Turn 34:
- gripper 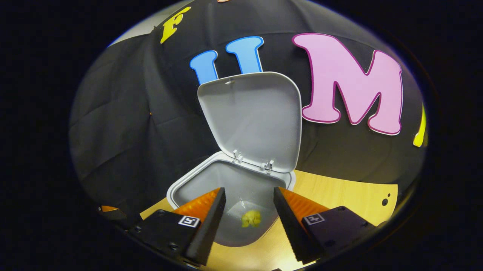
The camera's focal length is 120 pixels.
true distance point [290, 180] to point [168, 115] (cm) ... 61
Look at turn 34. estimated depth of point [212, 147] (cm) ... 67
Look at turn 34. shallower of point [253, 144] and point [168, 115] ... point [253, 144]
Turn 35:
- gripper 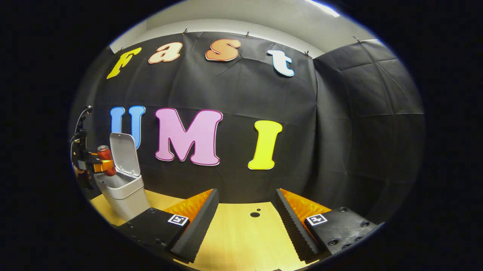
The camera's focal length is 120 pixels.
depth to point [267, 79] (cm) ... 61
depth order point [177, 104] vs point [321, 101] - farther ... point [321, 101]
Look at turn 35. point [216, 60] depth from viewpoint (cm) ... 54
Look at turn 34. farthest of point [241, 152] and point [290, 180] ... point [241, 152]
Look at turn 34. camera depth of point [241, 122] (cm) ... 21
